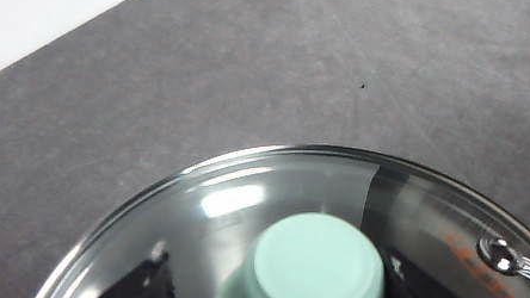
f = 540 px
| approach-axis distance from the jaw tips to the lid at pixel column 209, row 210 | 65mm. |
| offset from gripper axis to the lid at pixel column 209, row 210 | 24mm to the left and 21mm down. |
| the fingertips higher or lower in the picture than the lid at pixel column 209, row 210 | Lower. |
